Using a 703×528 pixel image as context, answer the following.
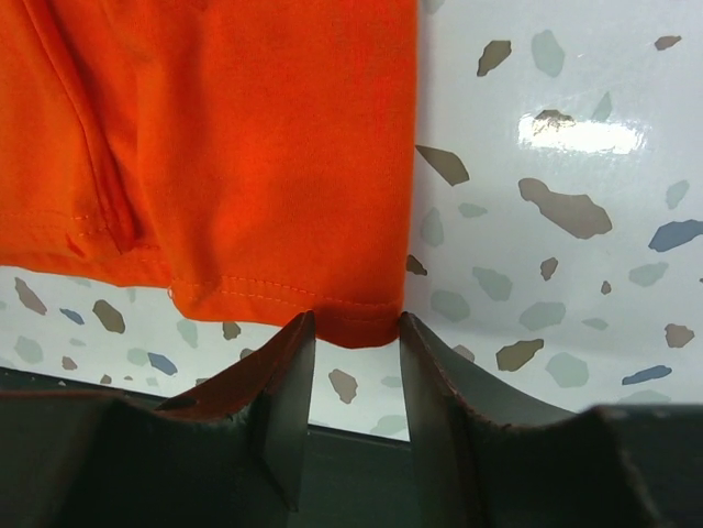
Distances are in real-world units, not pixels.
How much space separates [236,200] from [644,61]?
0.120 metres

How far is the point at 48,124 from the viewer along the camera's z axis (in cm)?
13.9

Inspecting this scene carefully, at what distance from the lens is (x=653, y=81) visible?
0.354 feet

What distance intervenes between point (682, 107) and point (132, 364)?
0.236 metres

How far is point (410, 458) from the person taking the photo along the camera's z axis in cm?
20.5

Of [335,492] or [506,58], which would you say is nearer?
[506,58]

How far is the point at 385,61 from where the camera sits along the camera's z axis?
11.2cm

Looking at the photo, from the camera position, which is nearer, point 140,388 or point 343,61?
point 343,61

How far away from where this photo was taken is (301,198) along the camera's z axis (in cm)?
13.7

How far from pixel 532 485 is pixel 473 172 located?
0.331 ft

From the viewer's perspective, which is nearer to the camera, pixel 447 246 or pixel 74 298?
pixel 447 246

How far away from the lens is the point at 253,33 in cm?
11.5

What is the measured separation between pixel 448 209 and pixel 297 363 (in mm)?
69

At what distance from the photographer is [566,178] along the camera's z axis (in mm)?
124

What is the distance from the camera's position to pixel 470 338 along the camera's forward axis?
162 millimetres

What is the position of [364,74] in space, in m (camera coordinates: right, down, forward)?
(0.001, -0.052, 0.115)

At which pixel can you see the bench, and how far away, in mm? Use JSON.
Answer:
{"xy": [576, 134], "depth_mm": 118}

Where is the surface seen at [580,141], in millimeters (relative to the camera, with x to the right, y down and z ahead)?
(61, -36, 118)
